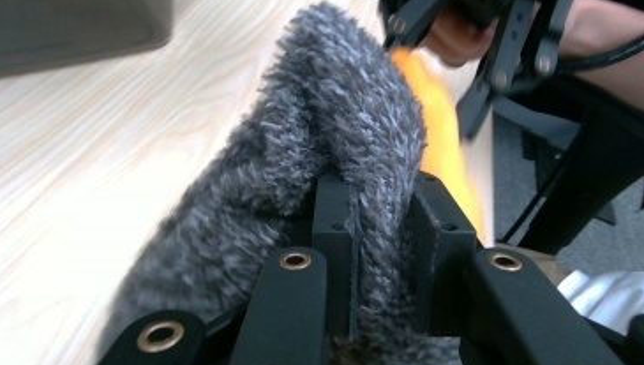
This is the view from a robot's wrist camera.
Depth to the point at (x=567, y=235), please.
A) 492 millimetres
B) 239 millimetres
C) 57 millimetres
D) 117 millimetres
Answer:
A)
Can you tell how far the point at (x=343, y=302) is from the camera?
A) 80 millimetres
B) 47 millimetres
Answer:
A)
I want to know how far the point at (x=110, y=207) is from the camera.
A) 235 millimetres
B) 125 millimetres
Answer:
A)
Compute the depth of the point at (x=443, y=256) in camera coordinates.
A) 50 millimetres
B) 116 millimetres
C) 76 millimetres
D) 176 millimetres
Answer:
C)
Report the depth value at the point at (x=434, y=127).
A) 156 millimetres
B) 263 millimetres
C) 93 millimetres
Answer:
A)
